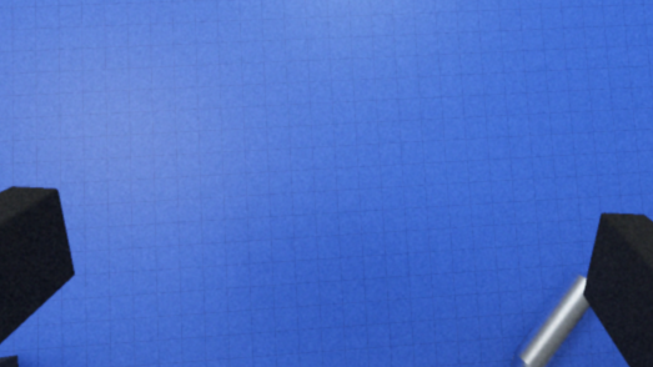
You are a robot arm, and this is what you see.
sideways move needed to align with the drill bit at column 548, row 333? Estimate: 6.7 cm to the right.
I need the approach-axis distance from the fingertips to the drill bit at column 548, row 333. Something like 4.7 cm.
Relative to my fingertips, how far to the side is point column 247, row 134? Estimate: 4.0 cm to the left.
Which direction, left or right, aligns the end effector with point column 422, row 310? Pretty sure it's right.
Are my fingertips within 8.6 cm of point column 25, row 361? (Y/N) N
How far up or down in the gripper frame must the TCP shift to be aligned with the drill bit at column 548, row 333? 6.2 cm down in the tool frame.
